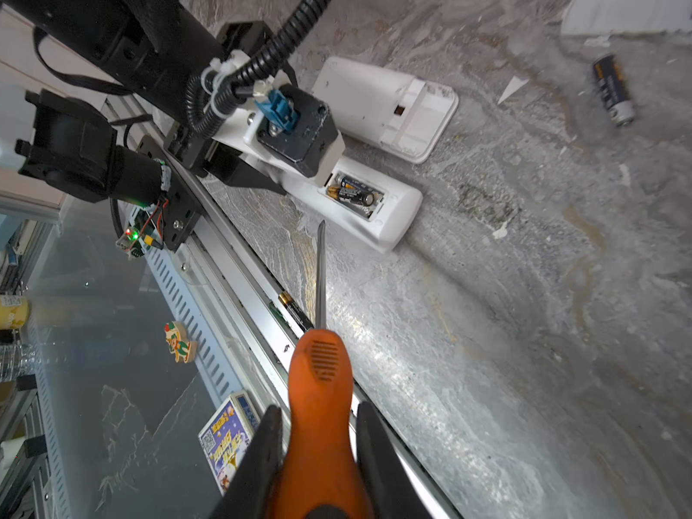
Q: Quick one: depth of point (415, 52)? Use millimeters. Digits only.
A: 244
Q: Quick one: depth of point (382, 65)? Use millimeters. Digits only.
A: 256
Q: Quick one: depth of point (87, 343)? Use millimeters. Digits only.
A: 420
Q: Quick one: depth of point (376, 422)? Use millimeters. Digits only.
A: 75
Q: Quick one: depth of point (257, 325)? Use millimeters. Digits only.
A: 283
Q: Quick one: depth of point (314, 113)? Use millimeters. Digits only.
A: 137
